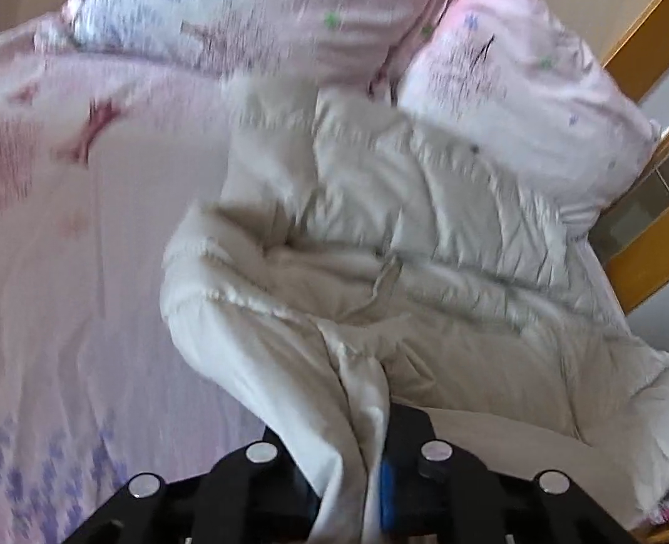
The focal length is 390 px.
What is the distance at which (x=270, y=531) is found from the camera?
69 mm

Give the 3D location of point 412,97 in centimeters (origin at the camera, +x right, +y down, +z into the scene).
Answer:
(11.4, -26.0, 52.3)

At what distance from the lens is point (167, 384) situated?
196 mm

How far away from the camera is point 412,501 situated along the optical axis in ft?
0.23

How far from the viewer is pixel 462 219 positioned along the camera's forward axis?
30.8 centimetres

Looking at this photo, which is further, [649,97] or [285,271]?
[649,97]

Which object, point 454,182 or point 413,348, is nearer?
point 413,348

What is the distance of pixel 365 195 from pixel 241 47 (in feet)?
0.89

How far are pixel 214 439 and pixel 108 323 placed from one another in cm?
9.1

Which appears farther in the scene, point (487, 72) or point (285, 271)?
point (487, 72)

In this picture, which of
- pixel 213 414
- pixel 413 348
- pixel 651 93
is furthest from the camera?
pixel 651 93

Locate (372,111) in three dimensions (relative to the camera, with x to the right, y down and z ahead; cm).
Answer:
(3.5, -15.0, 33.6)

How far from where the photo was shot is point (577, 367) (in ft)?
1.02

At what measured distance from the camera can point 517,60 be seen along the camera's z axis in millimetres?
473

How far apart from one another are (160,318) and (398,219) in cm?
17.6

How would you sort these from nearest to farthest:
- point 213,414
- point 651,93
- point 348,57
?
1. point 213,414
2. point 348,57
3. point 651,93

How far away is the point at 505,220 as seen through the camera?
0.34 m

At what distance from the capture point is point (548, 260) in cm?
37.3

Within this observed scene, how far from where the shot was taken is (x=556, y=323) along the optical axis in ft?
1.11

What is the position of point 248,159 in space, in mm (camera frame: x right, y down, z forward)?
(-62, -81, 262)

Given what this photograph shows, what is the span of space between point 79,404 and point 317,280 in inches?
6.32

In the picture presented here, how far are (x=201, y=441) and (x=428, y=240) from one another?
21.1 centimetres

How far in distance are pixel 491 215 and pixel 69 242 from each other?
345 mm
